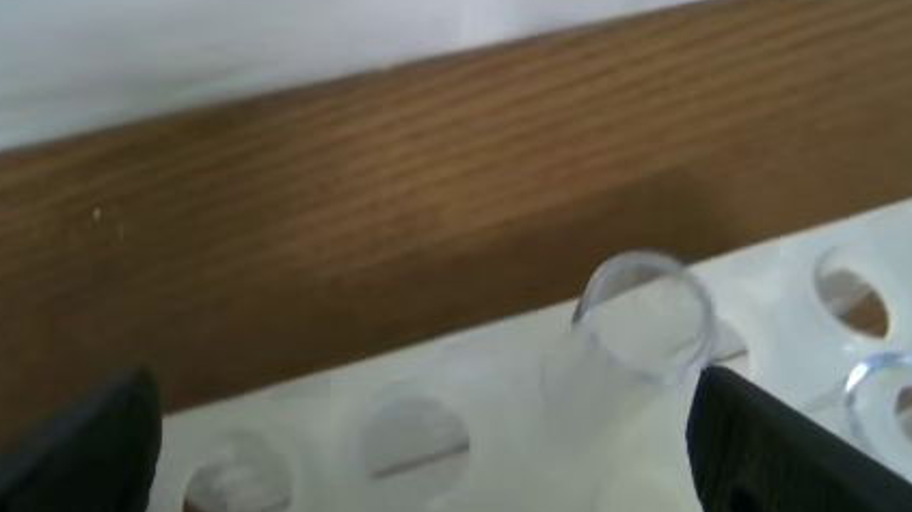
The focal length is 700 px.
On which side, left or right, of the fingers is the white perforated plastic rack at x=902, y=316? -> right
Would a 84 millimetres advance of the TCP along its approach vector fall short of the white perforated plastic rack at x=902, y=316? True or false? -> false
